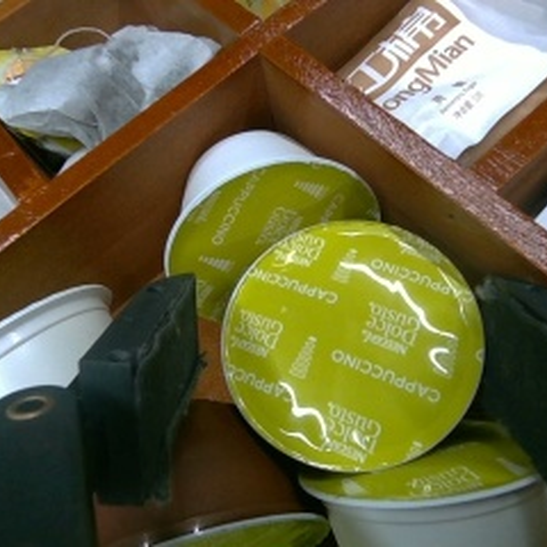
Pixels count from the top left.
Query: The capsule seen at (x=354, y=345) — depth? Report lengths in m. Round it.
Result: 0.10 metres
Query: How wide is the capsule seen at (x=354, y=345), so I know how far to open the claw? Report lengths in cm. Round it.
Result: 5 centimetres
